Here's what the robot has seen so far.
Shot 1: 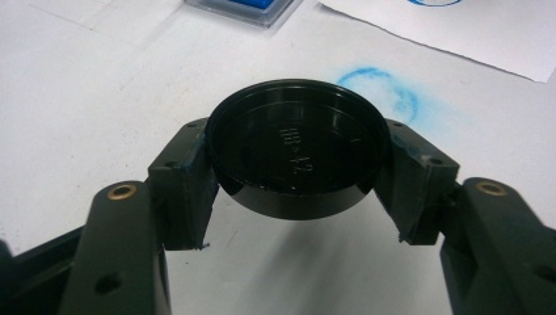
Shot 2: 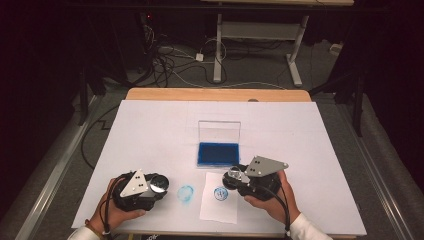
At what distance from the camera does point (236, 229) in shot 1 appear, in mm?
about 137 mm
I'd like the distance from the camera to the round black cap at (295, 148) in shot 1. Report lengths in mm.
about 90 mm
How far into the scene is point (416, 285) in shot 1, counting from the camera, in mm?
about 114 mm
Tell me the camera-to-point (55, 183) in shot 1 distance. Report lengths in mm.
about 169 mm
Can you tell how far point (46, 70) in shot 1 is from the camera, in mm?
about 224 mm
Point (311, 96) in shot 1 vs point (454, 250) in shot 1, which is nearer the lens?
point (454, 250) in shot 1
